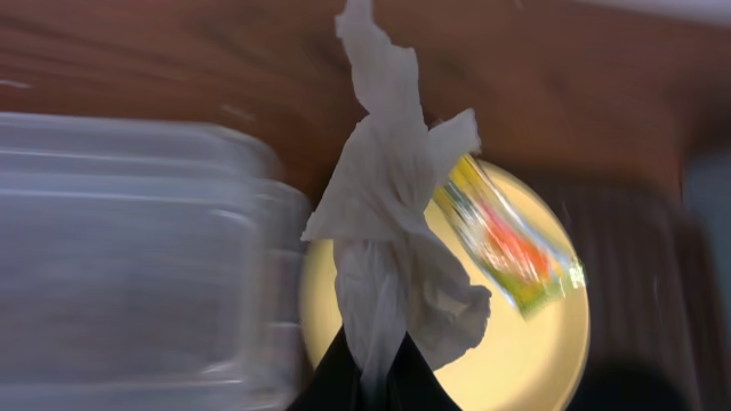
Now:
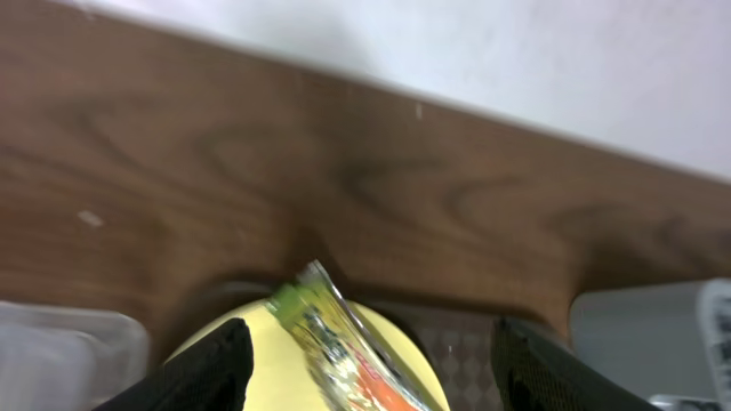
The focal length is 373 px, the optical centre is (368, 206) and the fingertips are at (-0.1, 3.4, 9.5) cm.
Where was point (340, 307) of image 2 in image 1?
[473, 169]
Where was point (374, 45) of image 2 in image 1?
out of view
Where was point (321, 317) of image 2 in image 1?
[455, 183]
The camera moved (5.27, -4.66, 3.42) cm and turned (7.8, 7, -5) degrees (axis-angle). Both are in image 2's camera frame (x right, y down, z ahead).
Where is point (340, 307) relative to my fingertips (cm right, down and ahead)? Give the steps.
Same point in image 1: (473, 169)
Lens distortion: small
With the camera's turn undone = (473, 169) rotated by (-7.8, -7, 5) degrees = (426, 227)
Shift in x = 426 - 340 = 86 px
Pixels from centre = 426 - 368 = 58 px
Depth = (focal length · move right - pixels from centre · move ahead) / shift = (373 · 5.27 - 58 · 3.42) / 86 = (1965.71 - 198.36) / 86 = 1767.35 / 86 = 20.6 cm
Right of the camera = (x - centre x) · depth / focal length = (340 - 368) · 20.6 / 373 = -1.5 cm
Down from the camera = (y - centre y) · depth / focal length = (307 - 206) · 20.6 / 373 = 5.6 cm
From the fingertips = (right, down, depth) - fingertips = (-1.5, 5.6, 20.6) - (-0.1, 3.4, 9.5) = (-1.4, 2.2, 11.1) cm
Would closing now pinch that exact spot? no
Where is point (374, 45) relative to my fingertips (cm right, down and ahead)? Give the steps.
Same point in image 1: out of view, so can't triangulate
Estimated depth ≈ 29.4 cm
Right of the camera = (x - centre x) · depth / focal length = (374 - 368) · 29.4 / 373 = 0.5 cm
Down from the camera = (y - centre y) · depth / focal length = (45 - 206) · 29.4 / 373 = -12.7 cm
From the fingertips = (right, down, depth) - fingertips = (0.5, -12.7, 29.4) - (-0.1, 3.4, 9.5) = (0.6, -16.1, 19.9) cm
Would closing now pinch that exact spot? no
